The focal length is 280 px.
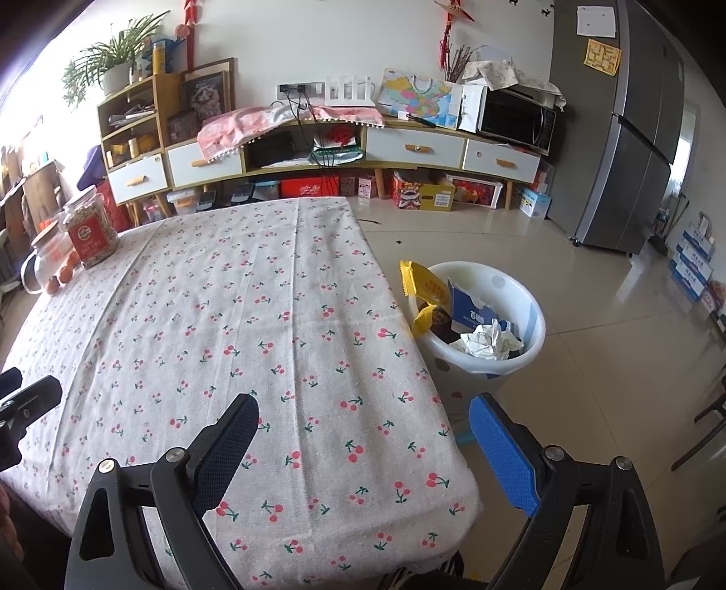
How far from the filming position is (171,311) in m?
0.288

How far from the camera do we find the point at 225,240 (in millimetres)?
396

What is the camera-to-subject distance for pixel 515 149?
109.2 centimetres

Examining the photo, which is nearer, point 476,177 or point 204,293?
point 204,293

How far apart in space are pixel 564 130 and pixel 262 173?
165.0cm

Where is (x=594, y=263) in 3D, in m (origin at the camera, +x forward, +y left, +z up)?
(1.105, -1.233, 0.299)

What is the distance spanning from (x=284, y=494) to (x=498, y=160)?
1.543 meters

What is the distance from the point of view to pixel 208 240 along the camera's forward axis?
40.0 cm

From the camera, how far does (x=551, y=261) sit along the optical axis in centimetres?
105.0

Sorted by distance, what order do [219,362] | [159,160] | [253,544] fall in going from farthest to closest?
[159,160]
[219,362]
[253,544]

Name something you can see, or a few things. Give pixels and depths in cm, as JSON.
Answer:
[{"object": "bin", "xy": [527, 309], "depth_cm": 35.1}, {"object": "yellow wrapper", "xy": [424, 284], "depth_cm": 33.2}]

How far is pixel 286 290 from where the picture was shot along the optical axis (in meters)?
0.319

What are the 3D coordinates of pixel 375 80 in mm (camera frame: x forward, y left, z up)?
(1014, -55, 1194)

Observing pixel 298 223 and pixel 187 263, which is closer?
pixel 187 263

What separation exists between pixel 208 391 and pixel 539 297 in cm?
100.4

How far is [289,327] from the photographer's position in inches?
10.89

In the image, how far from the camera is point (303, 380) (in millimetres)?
236

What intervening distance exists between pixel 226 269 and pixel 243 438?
31.5 centimetres
